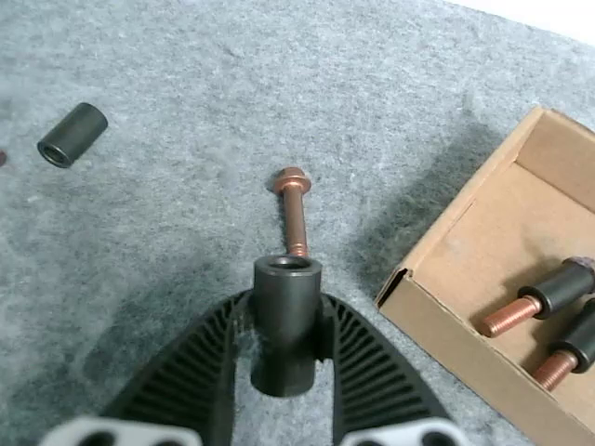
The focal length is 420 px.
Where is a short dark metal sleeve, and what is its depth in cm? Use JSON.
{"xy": [72, 135], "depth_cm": 20.9}
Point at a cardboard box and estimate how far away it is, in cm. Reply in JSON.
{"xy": [522, 216], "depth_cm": 24.1}
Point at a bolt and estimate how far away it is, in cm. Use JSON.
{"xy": [292, 183], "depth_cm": 21.5}
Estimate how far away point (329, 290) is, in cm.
19.6
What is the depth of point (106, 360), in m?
0.164
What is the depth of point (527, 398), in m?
0.155
